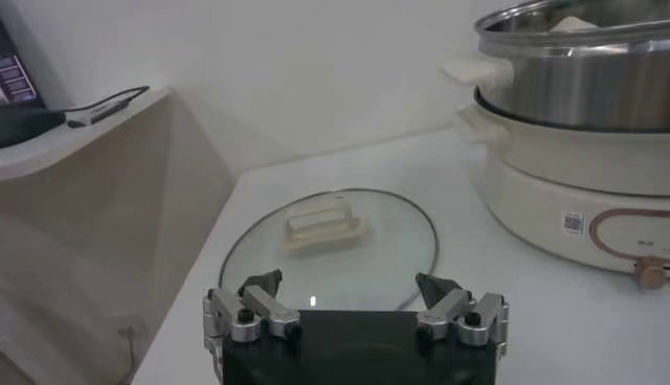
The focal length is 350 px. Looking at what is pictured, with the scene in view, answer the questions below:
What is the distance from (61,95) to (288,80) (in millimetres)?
451

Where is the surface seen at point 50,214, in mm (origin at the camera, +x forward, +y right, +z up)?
(803, -674, -49)

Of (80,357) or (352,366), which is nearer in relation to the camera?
(352,366)

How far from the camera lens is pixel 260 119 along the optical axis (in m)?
0.686

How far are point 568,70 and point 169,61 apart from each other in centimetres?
63.3

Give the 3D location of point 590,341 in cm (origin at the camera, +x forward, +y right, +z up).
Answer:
(27.9, 20.8, -12.1)

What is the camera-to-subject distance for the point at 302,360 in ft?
0.430

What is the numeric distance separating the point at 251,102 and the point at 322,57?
163 mm

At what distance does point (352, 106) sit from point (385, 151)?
0.109 m

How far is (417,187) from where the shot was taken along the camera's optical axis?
1.731 ft

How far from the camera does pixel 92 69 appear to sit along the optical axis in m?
0.643

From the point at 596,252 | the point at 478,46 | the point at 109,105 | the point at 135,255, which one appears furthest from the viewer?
the point at 135,255

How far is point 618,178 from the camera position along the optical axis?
0.274 metres

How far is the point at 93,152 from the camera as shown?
28.48 inches

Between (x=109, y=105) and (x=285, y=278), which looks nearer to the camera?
(x=285, y=278)

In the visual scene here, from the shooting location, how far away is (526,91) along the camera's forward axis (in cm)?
29.3

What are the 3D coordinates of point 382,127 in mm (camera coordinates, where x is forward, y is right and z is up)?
(687, 92, 133)

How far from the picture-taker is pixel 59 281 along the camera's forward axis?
2.980 ft

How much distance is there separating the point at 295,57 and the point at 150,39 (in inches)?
10.38

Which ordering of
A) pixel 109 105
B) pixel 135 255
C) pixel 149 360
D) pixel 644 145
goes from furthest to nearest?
1. pixel 135 255
2. pixel 109 105
3. pixel 149 360
4. pixel 644 145

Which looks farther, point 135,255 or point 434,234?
point 135,255

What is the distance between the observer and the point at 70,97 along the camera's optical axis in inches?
26.35

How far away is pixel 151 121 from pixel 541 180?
0.690 m
